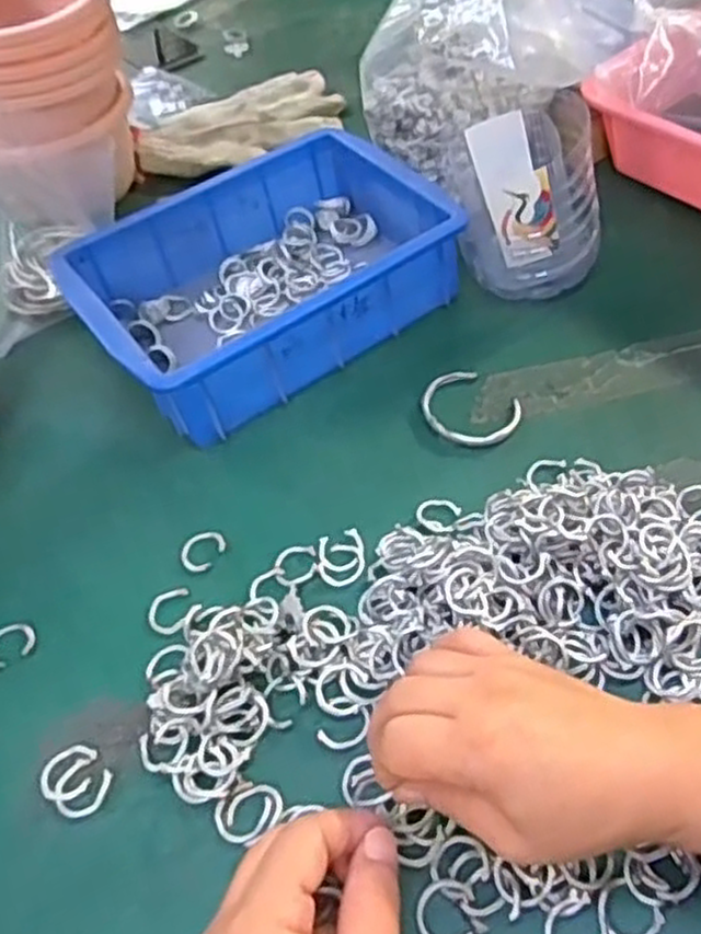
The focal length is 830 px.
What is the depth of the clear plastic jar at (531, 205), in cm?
60.6
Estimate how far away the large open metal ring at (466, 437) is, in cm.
54.5
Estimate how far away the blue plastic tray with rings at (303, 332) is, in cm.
59.7
